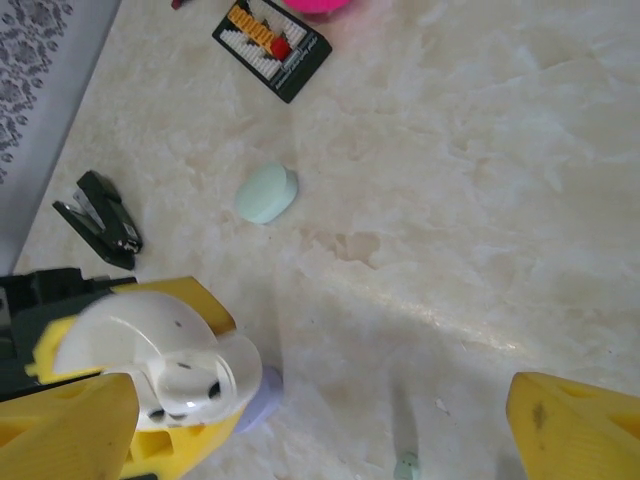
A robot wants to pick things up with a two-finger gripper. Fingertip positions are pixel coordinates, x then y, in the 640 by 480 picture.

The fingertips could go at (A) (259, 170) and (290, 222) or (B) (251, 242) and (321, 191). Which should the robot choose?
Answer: A

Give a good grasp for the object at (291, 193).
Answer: [[244, 229], [309, 172]]

